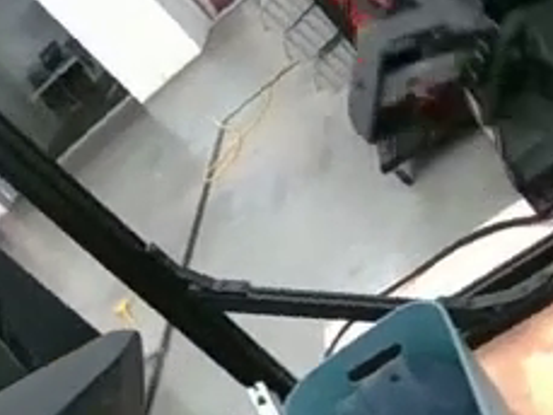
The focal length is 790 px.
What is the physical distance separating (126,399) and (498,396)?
63.5 cm

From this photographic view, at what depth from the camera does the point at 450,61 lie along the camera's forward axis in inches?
13.16

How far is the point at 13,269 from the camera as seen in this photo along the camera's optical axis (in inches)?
130.88

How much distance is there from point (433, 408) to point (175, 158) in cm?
471.0

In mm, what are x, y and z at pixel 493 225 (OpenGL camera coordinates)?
(253, -21, -902)

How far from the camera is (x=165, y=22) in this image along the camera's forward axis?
5737 millimetres

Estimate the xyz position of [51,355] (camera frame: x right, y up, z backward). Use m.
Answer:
(-0.914, -0.606, -3.156)

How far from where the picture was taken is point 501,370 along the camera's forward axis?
29.37 inches

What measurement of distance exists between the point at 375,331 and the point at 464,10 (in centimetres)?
43.9

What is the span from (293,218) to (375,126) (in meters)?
3.181

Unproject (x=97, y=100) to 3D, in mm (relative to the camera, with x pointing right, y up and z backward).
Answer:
(-1377, 827, -6033)

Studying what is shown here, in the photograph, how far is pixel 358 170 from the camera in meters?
3.373

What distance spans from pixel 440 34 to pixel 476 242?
619 millimetres

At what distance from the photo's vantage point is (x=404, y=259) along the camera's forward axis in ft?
8.645

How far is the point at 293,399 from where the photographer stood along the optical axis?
29.14 inches

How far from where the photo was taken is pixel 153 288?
76.3 cm

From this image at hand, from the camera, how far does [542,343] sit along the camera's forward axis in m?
0.733
